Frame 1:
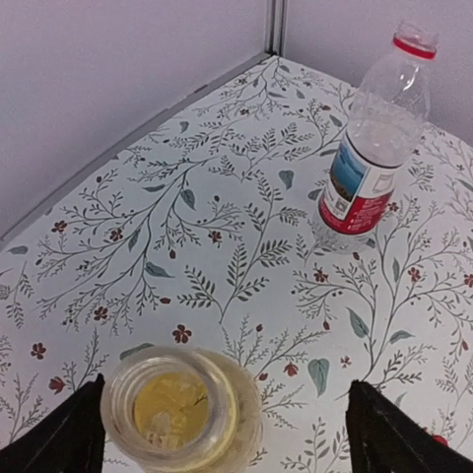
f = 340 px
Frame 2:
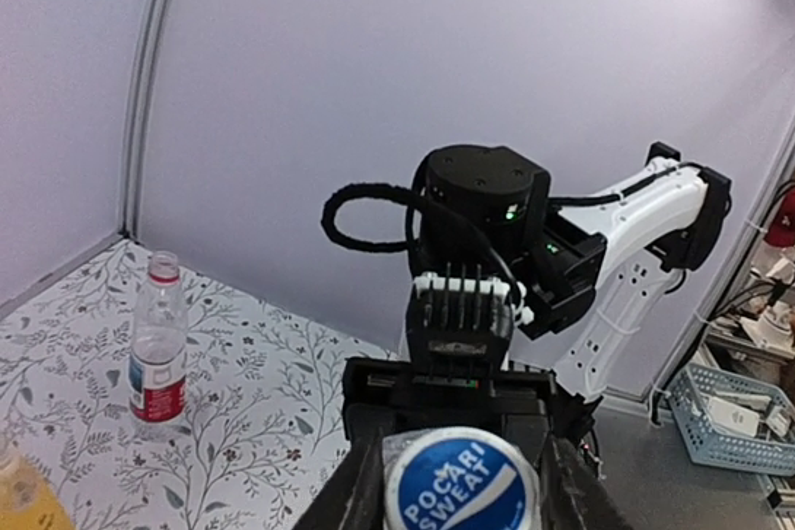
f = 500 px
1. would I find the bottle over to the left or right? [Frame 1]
right
